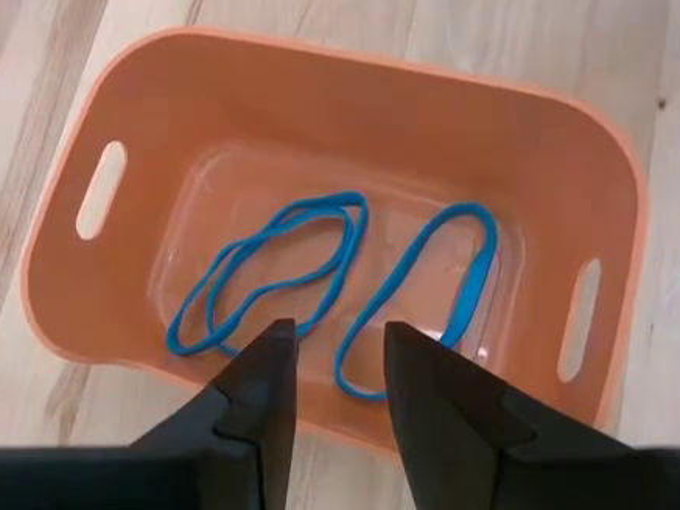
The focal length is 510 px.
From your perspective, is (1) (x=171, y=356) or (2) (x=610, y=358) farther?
(1) (x=171, y=356)

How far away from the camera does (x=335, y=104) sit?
6.32 inches

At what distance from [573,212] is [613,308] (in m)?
0.036

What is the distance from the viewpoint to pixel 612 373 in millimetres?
119

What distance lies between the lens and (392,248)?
0.185 metres

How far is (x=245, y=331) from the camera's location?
0.597ft

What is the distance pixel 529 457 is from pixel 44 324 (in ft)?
0.418

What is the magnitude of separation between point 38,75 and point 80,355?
0.512 ft

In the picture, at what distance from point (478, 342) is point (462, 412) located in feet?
0.356

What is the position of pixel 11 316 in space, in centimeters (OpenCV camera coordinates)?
(-13.5, 2.5, 19.5)

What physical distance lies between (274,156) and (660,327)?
0.146 meters

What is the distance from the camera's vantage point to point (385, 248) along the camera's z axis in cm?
18.5

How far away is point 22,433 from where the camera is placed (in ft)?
0.602

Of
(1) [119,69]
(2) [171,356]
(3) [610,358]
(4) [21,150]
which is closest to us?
(3) [610,358]

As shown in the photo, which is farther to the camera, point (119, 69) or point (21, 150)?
point (21, 150)

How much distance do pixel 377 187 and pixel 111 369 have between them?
0.123m

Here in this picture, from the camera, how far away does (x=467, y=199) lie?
0.184 m

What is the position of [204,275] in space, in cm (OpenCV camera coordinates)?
(-5.1, 0.8, 18.5)

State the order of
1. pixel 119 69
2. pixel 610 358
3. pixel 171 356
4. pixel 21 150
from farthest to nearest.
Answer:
pixel 21 150 > pixel 171 356 > pixel 119 69 > pixel 610 358

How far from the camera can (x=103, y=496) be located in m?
0.034

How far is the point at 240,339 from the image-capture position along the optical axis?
0.181 m

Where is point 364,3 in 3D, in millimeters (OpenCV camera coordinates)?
(10, -105, 213)

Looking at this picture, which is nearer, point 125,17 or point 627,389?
point 627,389
